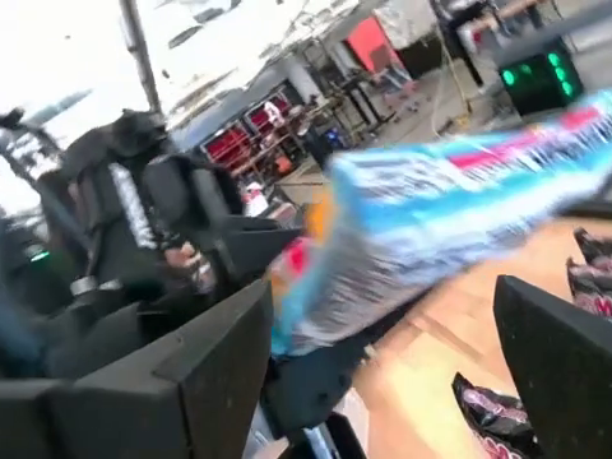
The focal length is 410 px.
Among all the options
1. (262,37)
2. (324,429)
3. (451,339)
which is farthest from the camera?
(262,37)

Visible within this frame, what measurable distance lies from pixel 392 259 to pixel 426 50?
191.69 inches

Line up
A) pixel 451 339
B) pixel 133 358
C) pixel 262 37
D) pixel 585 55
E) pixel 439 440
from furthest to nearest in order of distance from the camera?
pixel 262 37 → pixel 585 55 → pixel 451 339 → pixel 439 440 → pixel 133 358

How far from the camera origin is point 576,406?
6.9 cm

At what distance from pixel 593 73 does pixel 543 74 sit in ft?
1.746

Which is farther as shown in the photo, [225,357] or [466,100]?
[466,100]

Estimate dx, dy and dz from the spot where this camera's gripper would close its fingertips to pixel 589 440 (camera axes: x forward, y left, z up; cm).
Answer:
(-4.2, -2.8, -1.7)

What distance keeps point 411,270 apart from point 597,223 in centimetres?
49.4

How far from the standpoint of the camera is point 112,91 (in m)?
4.450

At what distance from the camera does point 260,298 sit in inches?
3.60

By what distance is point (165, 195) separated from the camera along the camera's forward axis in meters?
0.205

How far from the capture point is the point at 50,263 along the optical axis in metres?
0.222

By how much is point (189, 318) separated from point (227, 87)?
4.983 metres

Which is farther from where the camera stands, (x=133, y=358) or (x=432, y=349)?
(x=432, y=349)

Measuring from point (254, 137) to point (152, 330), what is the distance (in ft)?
16.009

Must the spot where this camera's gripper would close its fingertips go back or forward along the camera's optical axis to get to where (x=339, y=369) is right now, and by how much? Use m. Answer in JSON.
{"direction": "forward", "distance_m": 0.075}

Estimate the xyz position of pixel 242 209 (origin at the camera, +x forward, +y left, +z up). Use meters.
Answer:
(0.245, 0.036, 0.011)

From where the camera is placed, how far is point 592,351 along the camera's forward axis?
6.4 cm

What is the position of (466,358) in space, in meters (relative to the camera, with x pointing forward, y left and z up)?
(0.450, -0.180, -0.146)

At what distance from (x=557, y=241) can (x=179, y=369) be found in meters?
0.560

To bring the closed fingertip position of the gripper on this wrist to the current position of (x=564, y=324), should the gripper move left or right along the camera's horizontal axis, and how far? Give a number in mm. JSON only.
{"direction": "right", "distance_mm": 27}

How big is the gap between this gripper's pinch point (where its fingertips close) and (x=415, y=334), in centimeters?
47.2

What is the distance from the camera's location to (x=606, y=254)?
0.295 metres

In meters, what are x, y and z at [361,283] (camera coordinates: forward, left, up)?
(0.125, -0.017, -0.017)

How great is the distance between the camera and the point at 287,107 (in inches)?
191.99

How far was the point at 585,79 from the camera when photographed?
3125mm
